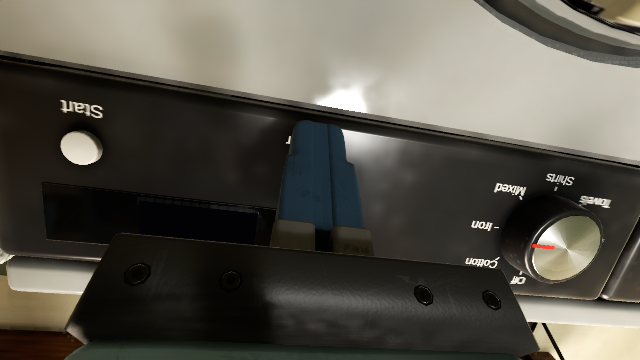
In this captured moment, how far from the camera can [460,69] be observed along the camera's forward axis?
0.153 m

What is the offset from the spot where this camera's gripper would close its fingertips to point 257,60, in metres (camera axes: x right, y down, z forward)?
(-0.026, -0.047, 0.010)

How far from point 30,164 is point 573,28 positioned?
27.2 cm

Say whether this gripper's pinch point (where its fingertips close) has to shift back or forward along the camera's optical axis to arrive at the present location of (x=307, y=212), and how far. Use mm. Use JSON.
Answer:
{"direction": "back", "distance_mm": 47}

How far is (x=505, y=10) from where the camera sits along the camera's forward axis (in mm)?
155

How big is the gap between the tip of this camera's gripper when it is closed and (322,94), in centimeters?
3.8

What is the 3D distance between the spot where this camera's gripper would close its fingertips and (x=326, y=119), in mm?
29

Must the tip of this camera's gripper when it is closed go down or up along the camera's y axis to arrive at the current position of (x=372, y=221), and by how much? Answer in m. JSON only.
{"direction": "down", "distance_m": 0.035}

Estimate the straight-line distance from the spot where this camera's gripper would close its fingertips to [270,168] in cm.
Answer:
3.2

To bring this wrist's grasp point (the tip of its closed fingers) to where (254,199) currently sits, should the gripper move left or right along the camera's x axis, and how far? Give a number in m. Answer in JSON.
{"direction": "left", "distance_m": 0.031}

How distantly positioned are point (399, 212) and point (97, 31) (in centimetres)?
17.4

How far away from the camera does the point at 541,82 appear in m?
0.161

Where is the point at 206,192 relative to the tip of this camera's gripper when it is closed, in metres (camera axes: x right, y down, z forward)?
(-0.056, 0.017, 0.022)

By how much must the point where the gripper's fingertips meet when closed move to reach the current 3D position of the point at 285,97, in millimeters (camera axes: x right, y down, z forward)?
(-14, -31, 16)

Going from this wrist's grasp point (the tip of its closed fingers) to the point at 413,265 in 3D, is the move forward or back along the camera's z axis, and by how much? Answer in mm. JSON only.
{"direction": "back", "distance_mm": 59}

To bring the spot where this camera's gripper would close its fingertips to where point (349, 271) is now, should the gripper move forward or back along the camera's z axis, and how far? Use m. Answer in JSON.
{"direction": "back", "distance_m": 0.064}

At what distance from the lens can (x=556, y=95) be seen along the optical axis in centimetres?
16.4

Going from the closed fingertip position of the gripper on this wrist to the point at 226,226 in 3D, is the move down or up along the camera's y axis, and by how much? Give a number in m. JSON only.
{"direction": "down", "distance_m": 0.036}

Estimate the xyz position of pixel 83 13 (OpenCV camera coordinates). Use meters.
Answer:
(-0.104, -0.073, 0.127)

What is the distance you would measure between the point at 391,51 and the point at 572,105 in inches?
4.46
